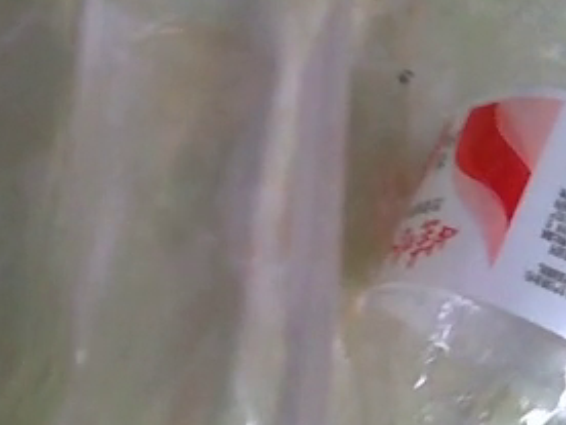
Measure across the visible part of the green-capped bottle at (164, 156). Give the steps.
True span ≈ 7.7 cm
Edges: (60, 148), (342, 171)
Apparent span = √((342 − 60)² + (171 − 148)²) = 283 px
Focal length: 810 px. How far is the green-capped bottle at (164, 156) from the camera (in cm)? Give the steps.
Depth = focal length × true span / apparent span = 810 × 7.7 / 283 = 22.0 cm
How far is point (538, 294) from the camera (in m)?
0.16
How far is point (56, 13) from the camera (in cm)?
22.2
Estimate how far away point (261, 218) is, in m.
0.22
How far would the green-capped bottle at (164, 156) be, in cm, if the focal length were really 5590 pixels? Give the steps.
Depth = focal length × true span / apparent span = 5590 × 7.7 / 283 = 152.1 cm
